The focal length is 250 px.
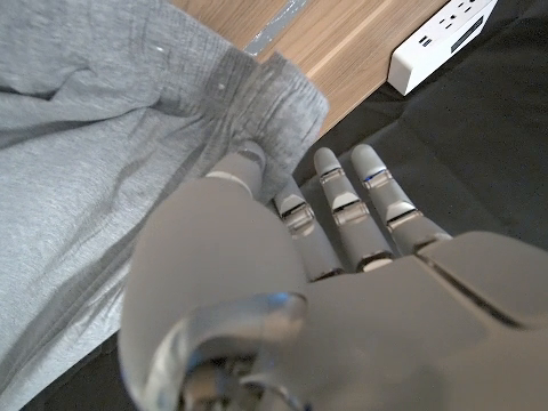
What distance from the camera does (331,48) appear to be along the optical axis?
13.84 inches

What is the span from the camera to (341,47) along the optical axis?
0.363 metres

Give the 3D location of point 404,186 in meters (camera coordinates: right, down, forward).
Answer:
(0.222, -0.029, 0.453)

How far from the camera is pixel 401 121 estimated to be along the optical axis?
0.484 metres

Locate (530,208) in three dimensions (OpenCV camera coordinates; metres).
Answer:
(0.368, 0.005, 0.393)

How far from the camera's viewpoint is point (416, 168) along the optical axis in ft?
1.492

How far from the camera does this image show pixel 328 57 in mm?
362

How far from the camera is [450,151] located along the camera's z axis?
1.460ft

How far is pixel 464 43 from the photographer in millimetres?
467

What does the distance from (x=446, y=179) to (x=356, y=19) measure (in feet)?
0.880

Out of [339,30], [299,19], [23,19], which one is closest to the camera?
[23,19]

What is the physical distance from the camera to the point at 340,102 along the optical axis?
47.1 centimetres

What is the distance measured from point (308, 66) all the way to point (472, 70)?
313 millimetres

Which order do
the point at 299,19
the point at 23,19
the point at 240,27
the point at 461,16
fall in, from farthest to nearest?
the point at 461,16 → the point at 299,19 → the point at 240,27 → the point at 23,19

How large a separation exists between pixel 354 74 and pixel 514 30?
271 millimetres

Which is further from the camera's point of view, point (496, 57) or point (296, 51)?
point (496, 57)

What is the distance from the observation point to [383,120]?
1.625ft

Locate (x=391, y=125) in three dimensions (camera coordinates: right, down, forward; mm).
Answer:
(212, -135, 489)

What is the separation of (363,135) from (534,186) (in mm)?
252

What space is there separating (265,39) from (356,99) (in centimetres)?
27.7

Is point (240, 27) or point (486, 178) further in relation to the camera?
point (486, 178)

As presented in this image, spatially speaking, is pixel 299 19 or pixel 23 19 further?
pixel 299 19

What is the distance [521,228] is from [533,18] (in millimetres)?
315
